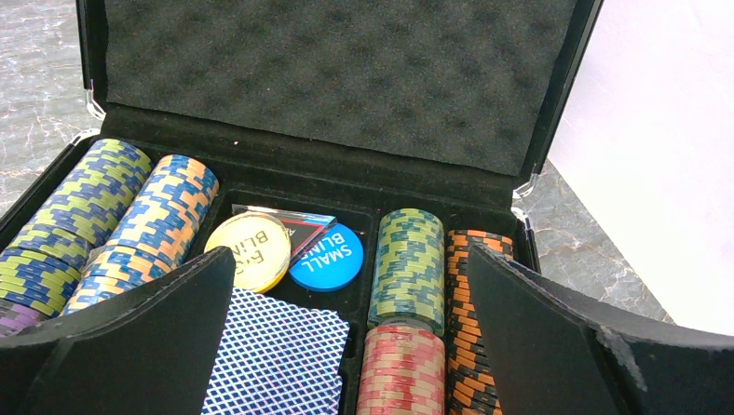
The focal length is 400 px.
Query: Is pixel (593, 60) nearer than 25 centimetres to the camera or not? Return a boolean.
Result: false
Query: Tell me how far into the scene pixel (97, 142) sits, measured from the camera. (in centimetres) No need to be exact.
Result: 24 centimetres
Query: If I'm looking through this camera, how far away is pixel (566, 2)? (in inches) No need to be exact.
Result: 9 inches
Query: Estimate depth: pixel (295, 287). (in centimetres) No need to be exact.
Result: 23 centimetres
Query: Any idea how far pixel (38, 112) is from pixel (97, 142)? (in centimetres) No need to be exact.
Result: 12 centimetres
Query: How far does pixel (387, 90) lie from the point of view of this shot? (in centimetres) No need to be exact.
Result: 25 centimetres
